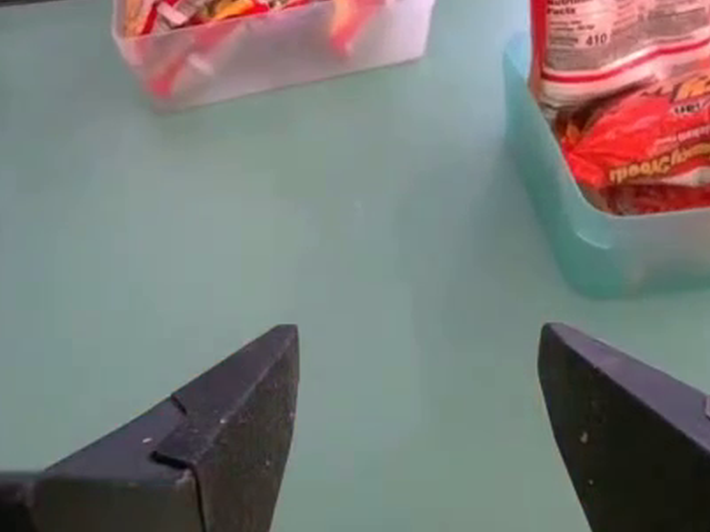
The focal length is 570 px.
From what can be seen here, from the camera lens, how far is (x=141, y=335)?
314mm

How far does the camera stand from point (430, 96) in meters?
0.456

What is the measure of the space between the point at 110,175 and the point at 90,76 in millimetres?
161

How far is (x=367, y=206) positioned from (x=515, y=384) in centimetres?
15.0

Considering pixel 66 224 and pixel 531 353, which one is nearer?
pixel 531 353

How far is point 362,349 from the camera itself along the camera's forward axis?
0.299 metres

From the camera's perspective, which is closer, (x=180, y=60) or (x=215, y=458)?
(x=215, y=458)

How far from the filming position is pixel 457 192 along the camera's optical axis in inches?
14.68

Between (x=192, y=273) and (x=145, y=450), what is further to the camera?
(x=192, y=273)

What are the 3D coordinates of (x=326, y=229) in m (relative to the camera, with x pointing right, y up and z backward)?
(-0.017, 0.022, -0.359)

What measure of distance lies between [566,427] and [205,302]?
25.9 cm

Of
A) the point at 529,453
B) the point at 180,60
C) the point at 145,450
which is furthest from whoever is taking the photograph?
the point at 180,60

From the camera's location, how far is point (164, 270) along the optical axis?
0.345m

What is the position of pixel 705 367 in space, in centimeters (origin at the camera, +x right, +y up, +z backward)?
(17.1, -5.0, -27.4)

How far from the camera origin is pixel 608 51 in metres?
0.323

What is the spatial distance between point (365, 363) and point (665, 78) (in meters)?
0.252

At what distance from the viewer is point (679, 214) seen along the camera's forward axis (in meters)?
0.256

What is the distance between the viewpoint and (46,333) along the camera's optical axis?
1.049 feet

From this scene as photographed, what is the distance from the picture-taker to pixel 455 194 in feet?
1.220

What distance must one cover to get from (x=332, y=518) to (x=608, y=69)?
0.284m

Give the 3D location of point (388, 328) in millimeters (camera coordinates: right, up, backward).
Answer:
(18, -33, -306)

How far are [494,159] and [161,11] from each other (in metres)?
0.278

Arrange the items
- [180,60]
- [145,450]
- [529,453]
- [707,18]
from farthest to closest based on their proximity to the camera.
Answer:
[180,60]
[707,18]
[529,453]
[145,450]
